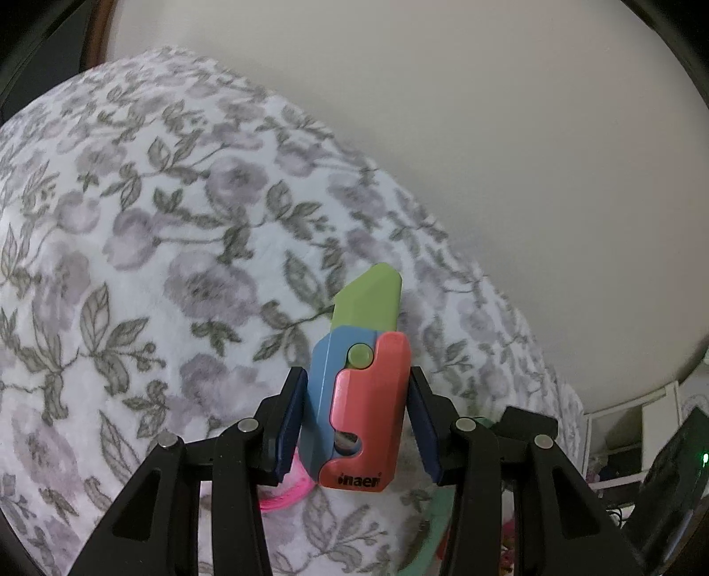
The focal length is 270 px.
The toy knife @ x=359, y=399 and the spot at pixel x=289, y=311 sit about 12.3 centimeters from each other.
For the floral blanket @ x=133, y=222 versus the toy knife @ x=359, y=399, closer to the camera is the toy knife.
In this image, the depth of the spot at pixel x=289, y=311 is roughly 20.6 centimeters.
